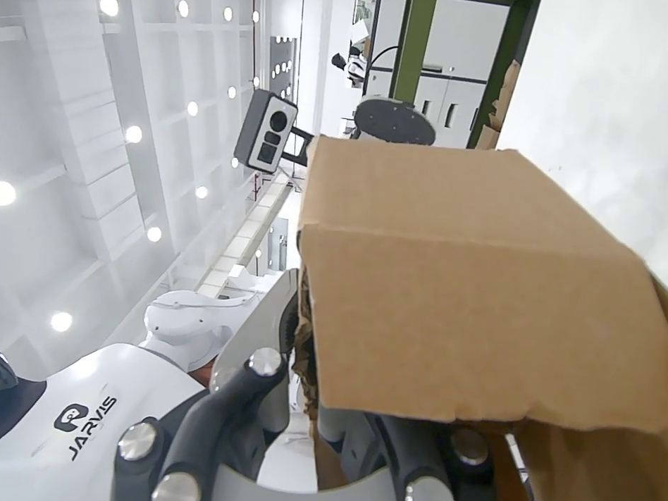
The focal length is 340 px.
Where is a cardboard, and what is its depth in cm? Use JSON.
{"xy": [464, 290], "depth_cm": 6.9}
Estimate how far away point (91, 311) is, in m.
4.191
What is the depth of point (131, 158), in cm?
456.9
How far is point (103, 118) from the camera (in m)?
3.902
